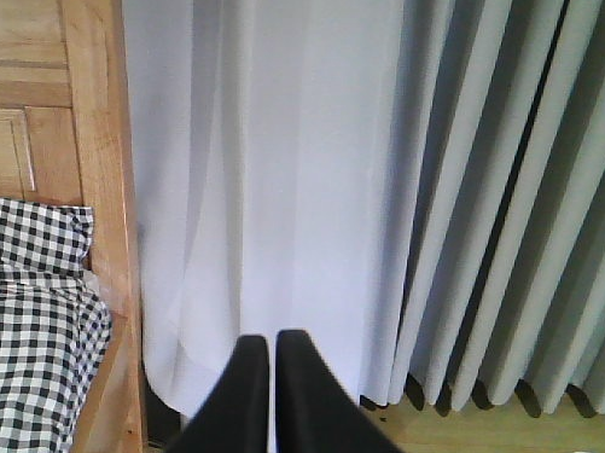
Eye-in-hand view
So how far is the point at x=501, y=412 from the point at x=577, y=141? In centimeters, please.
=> Around 66.6 centimeters, point to point.
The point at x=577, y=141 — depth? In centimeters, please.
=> It's about 110.2 centimeters away.
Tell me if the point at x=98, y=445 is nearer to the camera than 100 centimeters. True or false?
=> True
